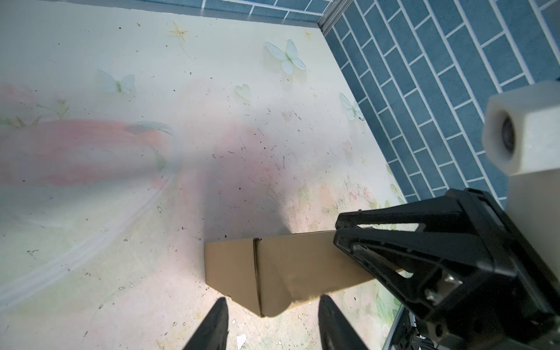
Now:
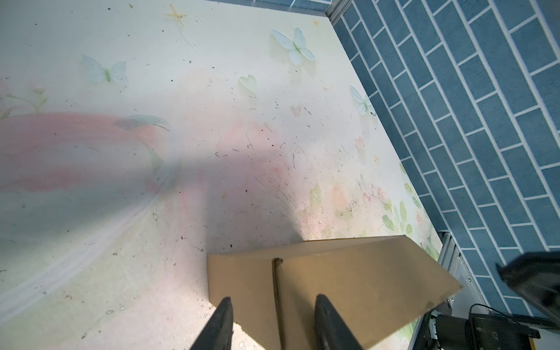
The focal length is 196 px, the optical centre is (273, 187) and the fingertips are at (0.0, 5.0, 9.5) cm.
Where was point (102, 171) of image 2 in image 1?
[115, 169]
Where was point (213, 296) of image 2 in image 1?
[208, 279]
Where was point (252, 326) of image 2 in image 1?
[239, 295]
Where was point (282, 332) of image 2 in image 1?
[260, 298]
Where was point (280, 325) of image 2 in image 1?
[259, 293]
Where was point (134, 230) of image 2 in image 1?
[142, 221]
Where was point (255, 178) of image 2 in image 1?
[248, 177]
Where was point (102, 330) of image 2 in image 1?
[115, 303]
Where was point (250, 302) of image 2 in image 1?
[237, 277]
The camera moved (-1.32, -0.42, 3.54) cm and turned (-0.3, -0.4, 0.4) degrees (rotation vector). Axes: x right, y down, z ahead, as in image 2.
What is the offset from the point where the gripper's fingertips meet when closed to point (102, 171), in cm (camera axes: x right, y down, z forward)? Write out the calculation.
In image 1: (115, 169)
Lens distortion: small
Without the rotation = (115, 169) rotated by (0.3, 0.4, -0.4) degrees = (117, 169)
Disparity in x = 117 − 102 = 15 px
Pixels from centre = 117 − 273 = -156 px
Depth = (focal length × move right − pixels from centre × move ahead) ÷ disparity = (196 × (-1.32) − (-156) × 3.54) ÷ 15 = (-258.72 − (-552.24)) ÷ 15 = 293.52 ÷ 15 = 19.6 cm
Right of the camera = (x − centre x) × depth ÷ focal length = (102 − 273) × 19.6 ÷ 196 = -17.1 cm
Down from the camera = (y − centre y) × depth ÷ focal length = (171 − 187) × 19.6 ÷ 196 = -1.6 cm
Offset = (right, down, depth) − fingertips = (-17.1, -1.6, 19.6) − (0.0, 5.0, 9.5) = (-17.1, -6.6, 10.1) cm
Between the fingers? no
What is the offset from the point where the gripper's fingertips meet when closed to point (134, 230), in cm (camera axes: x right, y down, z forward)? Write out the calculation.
In image 1: (142, 221)
Lens distortion: small
Without the rotation = (142, 221) rotated by (0.3, 0.4, -0.4) degrees = (144, 221)
Disparity in x = 144 − 134 = 10 px
Pixels from centre = 144 − 273 = -129 px
Depth = (focal length × move right − pixels from centre × move ahead) ÷ disparity = (196 × (-1.32) − (-129) × 3.54) ÷ 10 = (-258.72 − (-456.66)) ÷ 10 = 197.94 ÷ 10 = 19.8 cm
Right of the camera ≈ -14.0 cm
Down from the camera ≈ 4.1 cm
Offset = (right, down, depth) − fingertips = (-14.0, 4.1, 19.8) − (0.0, 5.0, 9.5) = (-14.0, -0.9, 10.3) cm
Between the fingers? no
